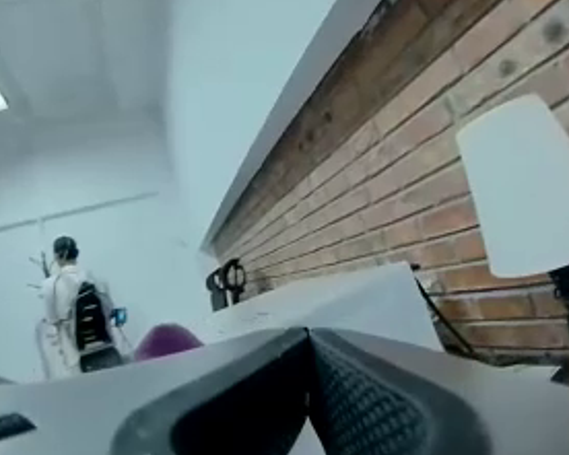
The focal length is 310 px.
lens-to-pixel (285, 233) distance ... 1.3 m
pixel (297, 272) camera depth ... 1.3 m
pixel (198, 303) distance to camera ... 3.0 m
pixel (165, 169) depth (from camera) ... 3.1 m
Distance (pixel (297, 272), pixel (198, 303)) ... 2.0 m
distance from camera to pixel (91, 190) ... 2.9 m
